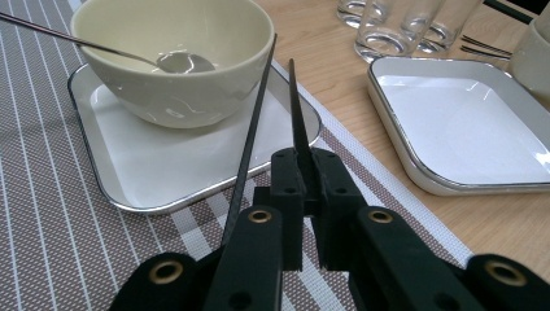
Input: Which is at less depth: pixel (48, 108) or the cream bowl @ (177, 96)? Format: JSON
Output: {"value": "cream bowl @ (177, 96)"}
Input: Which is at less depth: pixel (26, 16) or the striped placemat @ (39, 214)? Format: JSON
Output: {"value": "striped placemat @ (39, 214)"}
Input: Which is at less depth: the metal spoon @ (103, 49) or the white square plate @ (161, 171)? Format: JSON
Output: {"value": "metal spoon"}
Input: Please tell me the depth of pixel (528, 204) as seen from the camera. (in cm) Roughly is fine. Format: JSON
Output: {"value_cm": 21}
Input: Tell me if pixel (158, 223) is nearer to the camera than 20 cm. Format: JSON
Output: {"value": true}
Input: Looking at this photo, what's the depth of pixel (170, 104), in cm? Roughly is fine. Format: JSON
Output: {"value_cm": 16}
